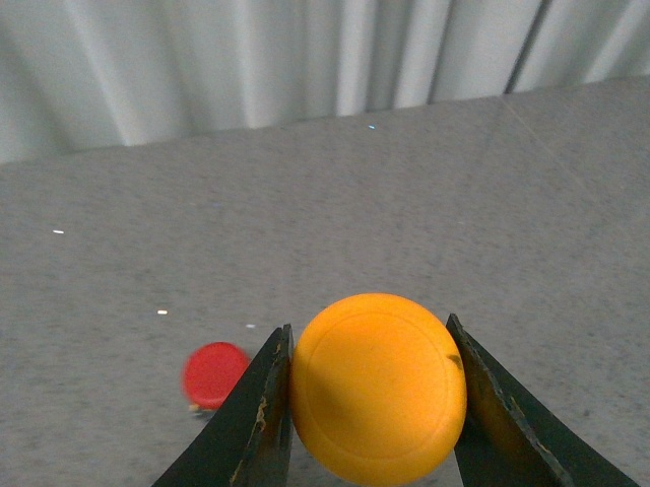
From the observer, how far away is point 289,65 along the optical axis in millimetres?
456

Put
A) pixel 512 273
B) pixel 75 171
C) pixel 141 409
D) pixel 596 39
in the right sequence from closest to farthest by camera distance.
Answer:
1. pixel 141 409
2. pixel 512 273
3. pixel 75 171
4. pixel 596 39

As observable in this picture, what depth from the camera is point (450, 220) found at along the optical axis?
16.30 inches

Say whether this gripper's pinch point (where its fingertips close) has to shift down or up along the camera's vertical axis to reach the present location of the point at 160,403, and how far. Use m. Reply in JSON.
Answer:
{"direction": "down", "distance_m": 0.092}

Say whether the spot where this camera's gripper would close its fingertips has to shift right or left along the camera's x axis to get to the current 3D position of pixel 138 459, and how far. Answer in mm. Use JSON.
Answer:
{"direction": "left", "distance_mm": 133}

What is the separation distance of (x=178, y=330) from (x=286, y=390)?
27.0 centimetres

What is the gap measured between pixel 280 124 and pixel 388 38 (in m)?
0.162

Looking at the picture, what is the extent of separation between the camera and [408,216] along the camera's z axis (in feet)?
1.368

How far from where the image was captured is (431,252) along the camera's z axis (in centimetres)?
38.7

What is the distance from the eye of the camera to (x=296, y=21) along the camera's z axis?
426 millimetres

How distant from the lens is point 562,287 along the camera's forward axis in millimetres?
362

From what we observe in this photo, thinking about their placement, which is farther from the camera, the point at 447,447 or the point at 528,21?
the point at 528,21

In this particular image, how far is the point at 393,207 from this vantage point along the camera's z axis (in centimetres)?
42.4

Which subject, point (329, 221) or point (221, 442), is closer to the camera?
point (221, 442)

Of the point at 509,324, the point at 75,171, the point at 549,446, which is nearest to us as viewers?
the point at 549,446

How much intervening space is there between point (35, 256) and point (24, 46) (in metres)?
0.201

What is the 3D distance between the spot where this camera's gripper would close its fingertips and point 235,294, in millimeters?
262

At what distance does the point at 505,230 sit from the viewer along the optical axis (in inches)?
15.96

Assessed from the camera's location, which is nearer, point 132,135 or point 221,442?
point 221,442

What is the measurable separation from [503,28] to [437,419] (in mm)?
535

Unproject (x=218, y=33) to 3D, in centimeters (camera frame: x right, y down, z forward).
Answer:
(-10.8, -22.0, 41.0)

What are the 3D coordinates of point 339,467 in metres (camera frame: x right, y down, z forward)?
(0.003, 0.042, 0.078)

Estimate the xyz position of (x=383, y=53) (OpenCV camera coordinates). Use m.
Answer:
(0.070, -0.235, 0.482)

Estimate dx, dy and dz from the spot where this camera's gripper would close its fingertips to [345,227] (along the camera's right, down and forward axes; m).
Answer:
(0.011, -0.040, 0.302)

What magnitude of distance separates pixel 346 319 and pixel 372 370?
0.012 m

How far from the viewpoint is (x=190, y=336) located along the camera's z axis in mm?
322

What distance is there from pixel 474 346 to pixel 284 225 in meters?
0.328
